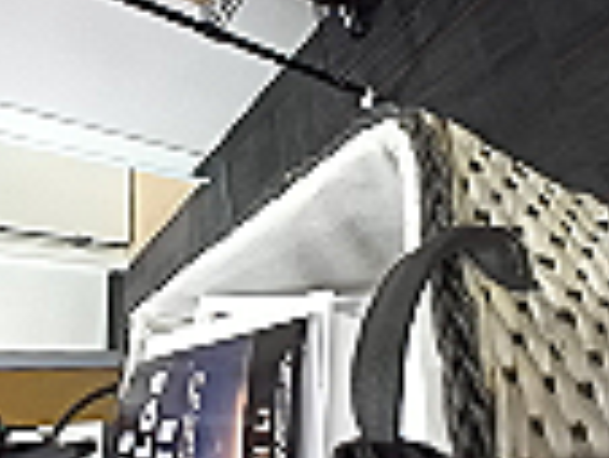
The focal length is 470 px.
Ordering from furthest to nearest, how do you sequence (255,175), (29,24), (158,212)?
(158,212)
(255,175)
(29,24)

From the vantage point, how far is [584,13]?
0.988 m

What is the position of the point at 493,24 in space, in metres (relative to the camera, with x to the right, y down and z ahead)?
(0.469, -0.509, 1.172)

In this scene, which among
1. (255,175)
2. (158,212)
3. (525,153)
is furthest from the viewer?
(158,212)

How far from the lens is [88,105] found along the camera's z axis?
6.248ft

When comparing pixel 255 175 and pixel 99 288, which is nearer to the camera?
pixel 255 175

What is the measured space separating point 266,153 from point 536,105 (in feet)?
3.866

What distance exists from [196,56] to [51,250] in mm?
2243

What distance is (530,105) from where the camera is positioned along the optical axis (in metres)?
1.056

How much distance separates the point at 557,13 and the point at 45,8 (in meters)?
1.491

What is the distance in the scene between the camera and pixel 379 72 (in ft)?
4.894

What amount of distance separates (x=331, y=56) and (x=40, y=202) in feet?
8.493

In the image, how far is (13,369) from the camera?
1438 mm

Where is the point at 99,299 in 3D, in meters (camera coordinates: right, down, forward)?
(-1.514, 0.519, 3.468)

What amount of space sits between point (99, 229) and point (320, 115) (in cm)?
241.7

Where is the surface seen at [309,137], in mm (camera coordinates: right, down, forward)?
(20, -341, 1756)

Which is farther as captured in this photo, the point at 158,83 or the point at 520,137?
the point at 158,83

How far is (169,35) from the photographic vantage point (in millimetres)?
1667

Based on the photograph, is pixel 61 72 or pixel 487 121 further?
pixel 61 72

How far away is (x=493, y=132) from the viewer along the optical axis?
1125 mm

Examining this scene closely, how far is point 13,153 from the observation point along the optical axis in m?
3.264

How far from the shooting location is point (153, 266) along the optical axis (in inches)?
118.85

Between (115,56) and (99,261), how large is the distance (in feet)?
7.072
